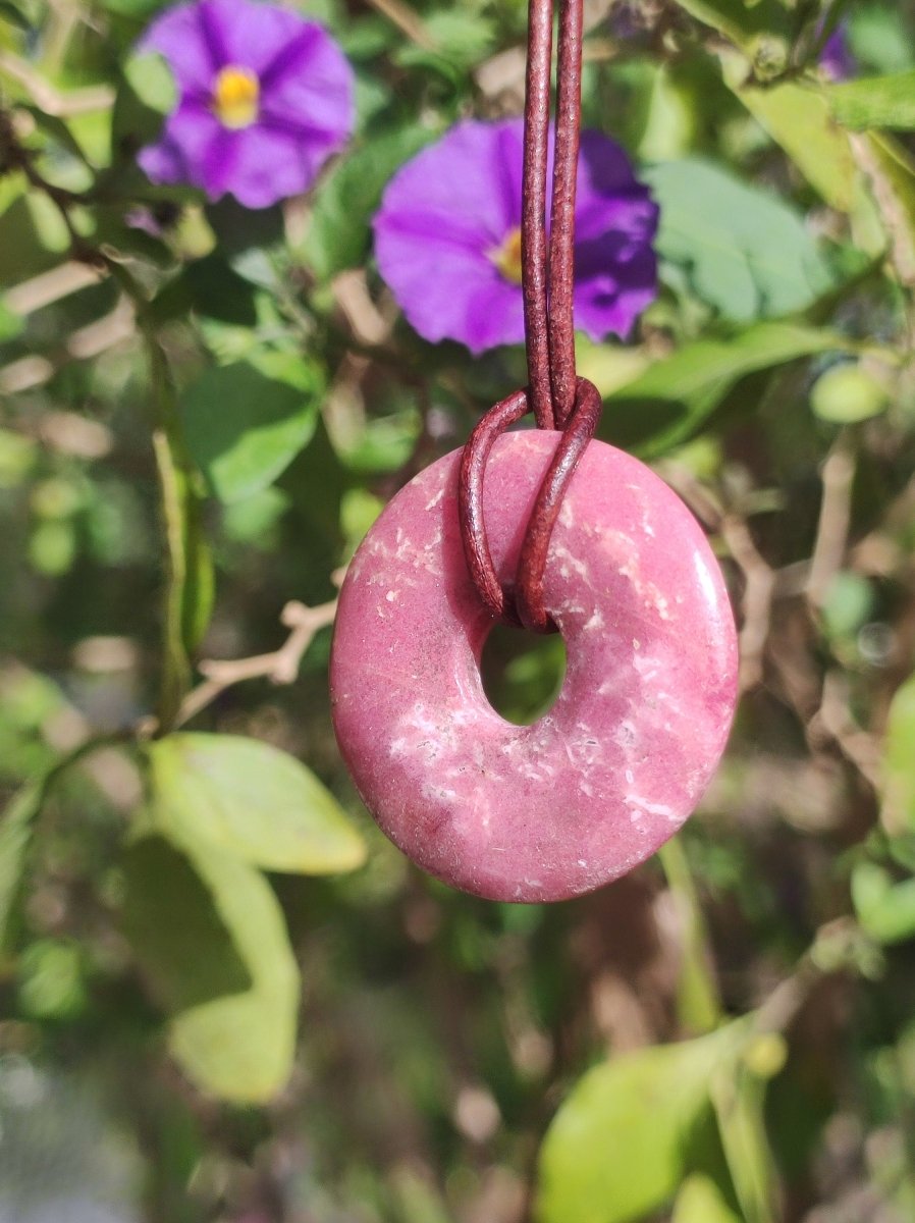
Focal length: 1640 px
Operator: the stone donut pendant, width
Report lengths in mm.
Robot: 35mm
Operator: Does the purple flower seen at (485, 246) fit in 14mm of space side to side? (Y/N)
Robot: N
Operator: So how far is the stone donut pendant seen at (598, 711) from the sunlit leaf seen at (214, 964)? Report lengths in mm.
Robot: 60mm
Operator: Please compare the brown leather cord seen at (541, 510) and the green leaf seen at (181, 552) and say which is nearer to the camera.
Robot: the brown leather cord
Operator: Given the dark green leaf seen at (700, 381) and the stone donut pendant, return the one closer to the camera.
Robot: the stone donut pendant
